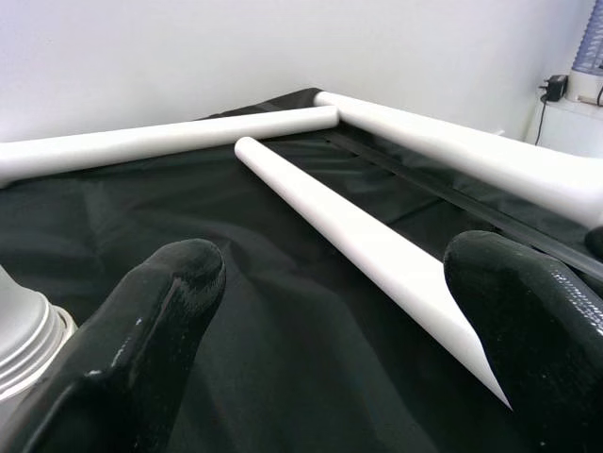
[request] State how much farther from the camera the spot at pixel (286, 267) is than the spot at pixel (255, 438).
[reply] 8.2 centimetres
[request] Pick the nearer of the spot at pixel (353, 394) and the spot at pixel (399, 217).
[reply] The spot at pixel (353, 394)
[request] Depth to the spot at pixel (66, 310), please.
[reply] 20.7 centimetres
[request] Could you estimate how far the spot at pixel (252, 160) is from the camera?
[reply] 34.5 centimetres
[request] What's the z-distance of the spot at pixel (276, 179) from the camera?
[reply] 30.2 centimetres
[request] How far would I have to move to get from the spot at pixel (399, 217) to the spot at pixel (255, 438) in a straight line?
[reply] 19.4 centimetres
